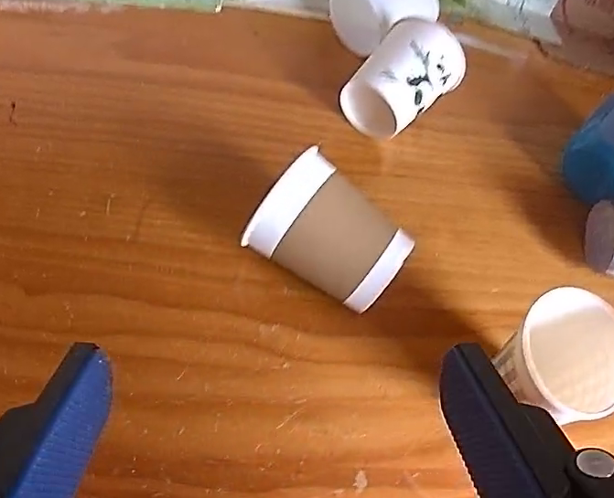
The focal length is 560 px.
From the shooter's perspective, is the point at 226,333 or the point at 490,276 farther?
the point at 490,276

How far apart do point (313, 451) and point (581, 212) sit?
0.294m

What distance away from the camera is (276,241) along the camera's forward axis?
315mm

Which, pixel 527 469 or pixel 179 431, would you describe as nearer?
pixel 527 469

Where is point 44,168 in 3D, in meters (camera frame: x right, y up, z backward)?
(-0.185, 0.055, -0.363)

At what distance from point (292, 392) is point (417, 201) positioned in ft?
0.559

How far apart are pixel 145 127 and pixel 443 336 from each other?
25.7 centimetres

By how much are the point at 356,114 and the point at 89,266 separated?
22.7cm

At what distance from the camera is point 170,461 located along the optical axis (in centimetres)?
28.3

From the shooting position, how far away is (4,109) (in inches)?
15.15

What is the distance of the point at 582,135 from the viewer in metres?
0.414

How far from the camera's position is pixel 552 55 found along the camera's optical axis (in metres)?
0.537

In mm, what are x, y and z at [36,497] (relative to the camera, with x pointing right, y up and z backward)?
(-42, -41, -76)

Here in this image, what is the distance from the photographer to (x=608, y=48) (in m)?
0.574

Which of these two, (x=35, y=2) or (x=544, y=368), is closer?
(x=544, y=368)

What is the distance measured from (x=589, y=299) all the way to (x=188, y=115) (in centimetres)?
30.5

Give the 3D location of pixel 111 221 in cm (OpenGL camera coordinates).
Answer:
(-12.8, 1.7, -35.2)

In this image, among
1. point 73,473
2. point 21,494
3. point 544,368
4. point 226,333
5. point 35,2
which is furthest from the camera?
point 35,2

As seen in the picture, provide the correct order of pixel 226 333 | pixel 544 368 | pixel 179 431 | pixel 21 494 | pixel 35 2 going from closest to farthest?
pixel 21 494 → pixel 544 368 → pixel 179 431 → pixel 226 333 → pixel 35 2

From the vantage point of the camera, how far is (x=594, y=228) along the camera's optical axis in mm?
394

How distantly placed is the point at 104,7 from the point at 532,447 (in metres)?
0.511

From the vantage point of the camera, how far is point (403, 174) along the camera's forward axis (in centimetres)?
41.5

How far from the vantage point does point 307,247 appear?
31.2 centimetres
